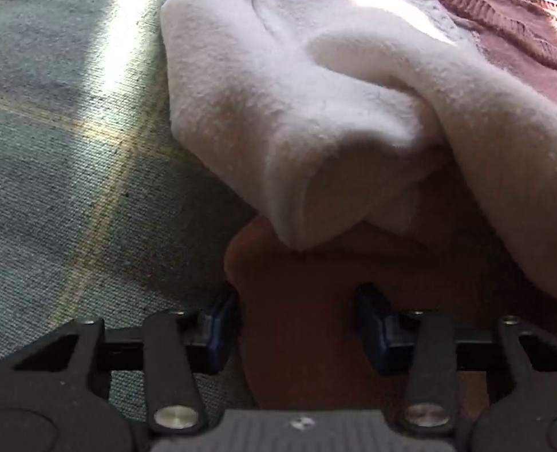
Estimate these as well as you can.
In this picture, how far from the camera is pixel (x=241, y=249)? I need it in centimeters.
14.0 centimetres.

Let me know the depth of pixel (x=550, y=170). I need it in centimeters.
9.4 centimetres.

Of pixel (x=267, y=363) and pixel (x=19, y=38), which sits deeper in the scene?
Pixel (x=19, y=38).

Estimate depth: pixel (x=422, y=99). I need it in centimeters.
11.4 centimetres.

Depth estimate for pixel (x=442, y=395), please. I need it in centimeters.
6.6 centimetres.

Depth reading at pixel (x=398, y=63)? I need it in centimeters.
11.9 centimetres.

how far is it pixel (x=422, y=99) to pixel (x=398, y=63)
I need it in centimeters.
1.5 centimetres.

